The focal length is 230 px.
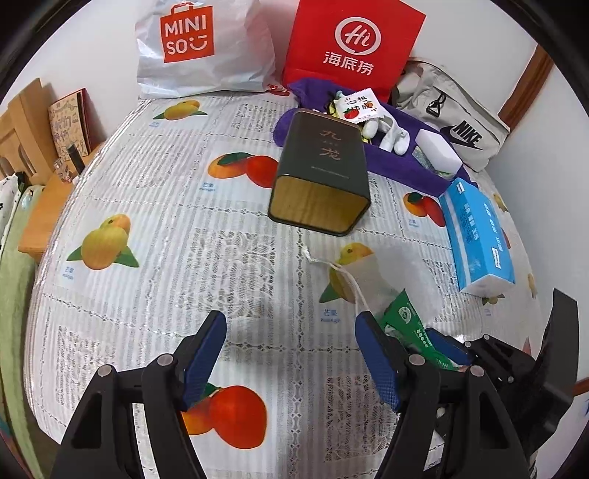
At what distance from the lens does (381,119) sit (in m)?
0.270

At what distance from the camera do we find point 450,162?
265 mm

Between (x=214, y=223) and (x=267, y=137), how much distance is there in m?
0.151

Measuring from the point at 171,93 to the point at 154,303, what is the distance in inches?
14.17

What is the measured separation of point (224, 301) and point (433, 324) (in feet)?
0.680

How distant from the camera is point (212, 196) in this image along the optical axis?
0.212 meters

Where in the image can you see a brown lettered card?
[70, 125]

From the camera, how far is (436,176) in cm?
26.4

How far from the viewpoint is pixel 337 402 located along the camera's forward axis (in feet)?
0.490

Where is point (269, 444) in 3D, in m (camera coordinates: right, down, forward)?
(-0.016, 0.141, 0.125)

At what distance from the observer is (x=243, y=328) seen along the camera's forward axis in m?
0.164

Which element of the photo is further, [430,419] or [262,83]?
[262,83]

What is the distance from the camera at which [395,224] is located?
24.8 centimetres

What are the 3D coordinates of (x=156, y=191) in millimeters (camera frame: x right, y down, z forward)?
(-141, -68, 202)

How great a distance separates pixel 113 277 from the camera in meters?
0.154

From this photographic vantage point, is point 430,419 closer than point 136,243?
Yes

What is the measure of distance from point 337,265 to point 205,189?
15.1 cm
